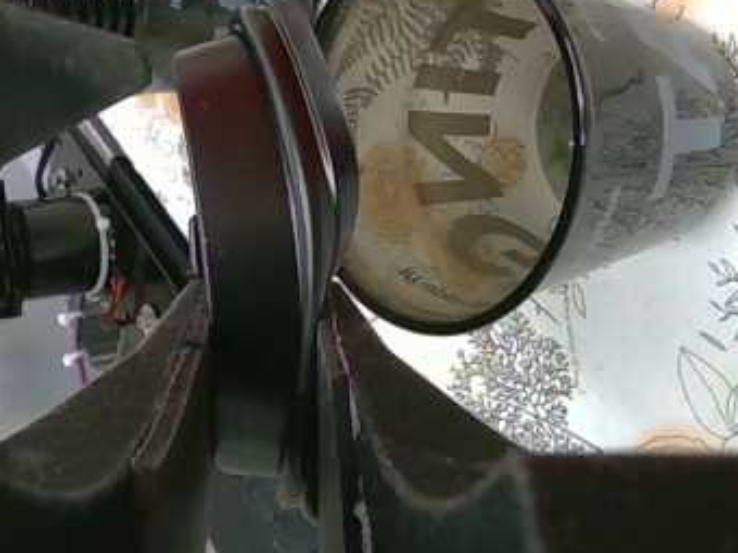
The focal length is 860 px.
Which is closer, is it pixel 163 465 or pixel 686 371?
pixel 163 465

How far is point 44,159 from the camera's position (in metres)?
0.592

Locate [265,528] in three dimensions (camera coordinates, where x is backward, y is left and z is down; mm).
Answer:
(-433, 52, 124)

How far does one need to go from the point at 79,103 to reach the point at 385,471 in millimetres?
195

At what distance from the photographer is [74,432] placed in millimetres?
81

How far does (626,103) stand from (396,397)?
10.0 centimetres

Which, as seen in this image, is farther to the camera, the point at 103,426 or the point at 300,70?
the point at 300,70

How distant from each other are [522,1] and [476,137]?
0.046m

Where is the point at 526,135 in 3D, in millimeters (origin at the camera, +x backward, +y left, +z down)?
(-267, -48, -44)

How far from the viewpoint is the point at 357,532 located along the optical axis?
8.0 cm

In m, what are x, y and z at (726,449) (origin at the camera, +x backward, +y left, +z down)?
(-0.256, -0.099, 0.048)

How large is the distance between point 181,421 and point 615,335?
0.203 meters

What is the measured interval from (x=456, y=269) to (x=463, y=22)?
0.219 feet

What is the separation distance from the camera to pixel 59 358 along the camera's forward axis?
0.636 m

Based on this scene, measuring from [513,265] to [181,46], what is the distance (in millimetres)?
156

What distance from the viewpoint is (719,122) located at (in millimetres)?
206

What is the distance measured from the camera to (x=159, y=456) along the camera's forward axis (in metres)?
0.077

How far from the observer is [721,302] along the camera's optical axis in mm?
243

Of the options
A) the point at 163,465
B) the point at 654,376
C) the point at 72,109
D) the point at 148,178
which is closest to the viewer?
the point at 163,465

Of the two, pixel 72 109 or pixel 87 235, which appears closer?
pixel 72 109

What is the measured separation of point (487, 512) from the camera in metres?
0.044

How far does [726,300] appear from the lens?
0.242m

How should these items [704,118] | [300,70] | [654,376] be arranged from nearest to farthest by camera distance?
[300,70] → [704,118] → [654,376]
